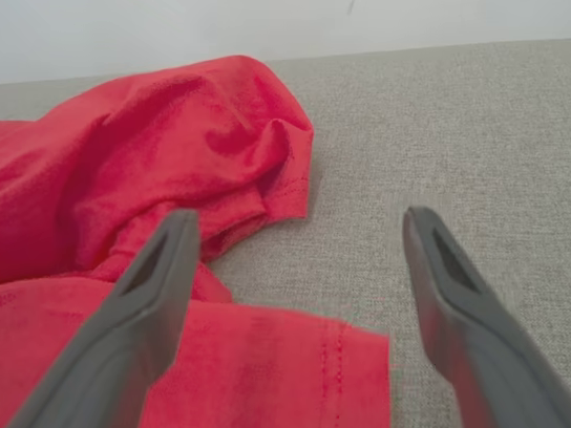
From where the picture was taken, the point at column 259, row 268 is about 22.3 centimeters away.
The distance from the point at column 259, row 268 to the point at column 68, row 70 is 59.7 centimeters.
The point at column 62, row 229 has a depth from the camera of 21.8 centimeters.
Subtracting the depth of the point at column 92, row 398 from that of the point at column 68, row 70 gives 63.4 centimeters.
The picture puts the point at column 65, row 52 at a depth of 68.8 centimeters.
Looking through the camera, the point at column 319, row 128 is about 30.8 centimeters away.
